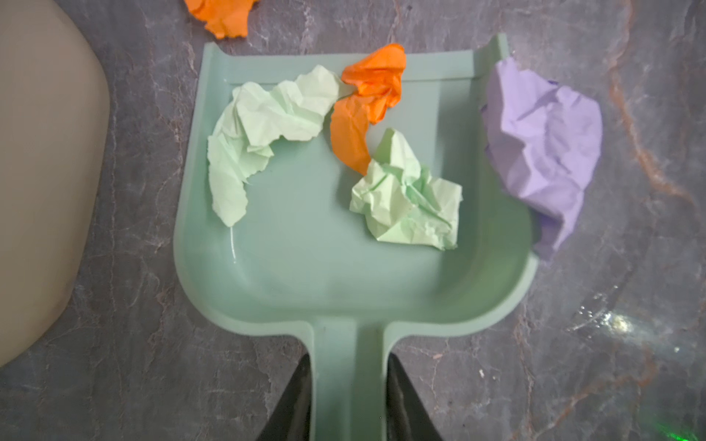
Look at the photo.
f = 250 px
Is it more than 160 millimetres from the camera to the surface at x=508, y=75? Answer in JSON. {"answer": false}
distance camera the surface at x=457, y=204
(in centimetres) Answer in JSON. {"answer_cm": 10.9}
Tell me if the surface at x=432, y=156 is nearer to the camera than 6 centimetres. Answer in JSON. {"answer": false}
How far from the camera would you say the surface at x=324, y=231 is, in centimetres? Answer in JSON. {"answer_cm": 12.1}
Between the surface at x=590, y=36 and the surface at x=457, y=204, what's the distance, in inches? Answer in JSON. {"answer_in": 4.8}
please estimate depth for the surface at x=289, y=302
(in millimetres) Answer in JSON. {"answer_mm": 118}
